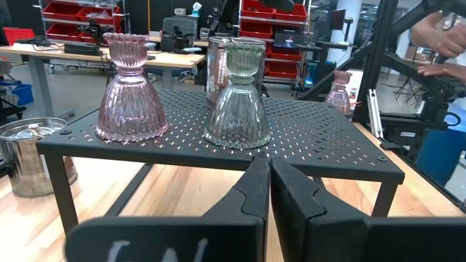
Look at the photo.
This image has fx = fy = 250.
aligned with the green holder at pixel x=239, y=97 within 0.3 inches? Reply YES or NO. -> NO
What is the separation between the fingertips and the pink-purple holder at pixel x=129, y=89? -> roughly 170 millimeters
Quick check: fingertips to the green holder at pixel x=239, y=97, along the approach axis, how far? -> roughly 130 millimeters
